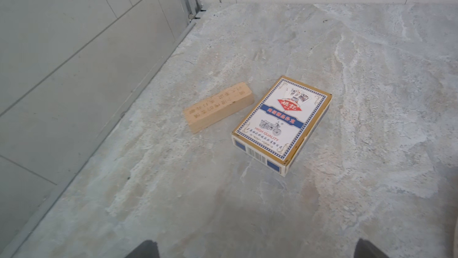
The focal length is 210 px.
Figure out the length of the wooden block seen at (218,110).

7.2 cm

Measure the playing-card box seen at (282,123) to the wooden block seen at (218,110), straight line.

6.8 cm

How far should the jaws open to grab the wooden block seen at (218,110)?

2.7 cm

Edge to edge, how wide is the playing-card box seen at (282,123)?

5.6 cm

